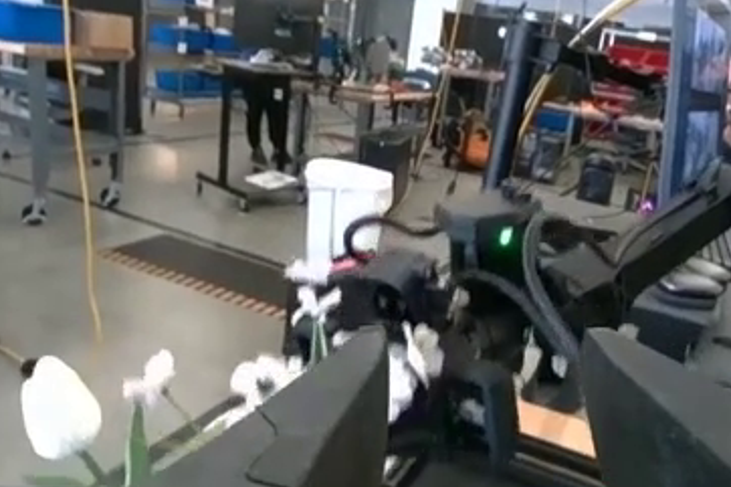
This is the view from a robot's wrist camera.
1. Can u tell how long the white tulip at 57,403 is
A) 8.4 cm
B) 5.0 cm
B)
2. In this picture, how far from the camera is the white tulip at 57,403?
A) 19.2 cm
B) 31.0 cm
B)
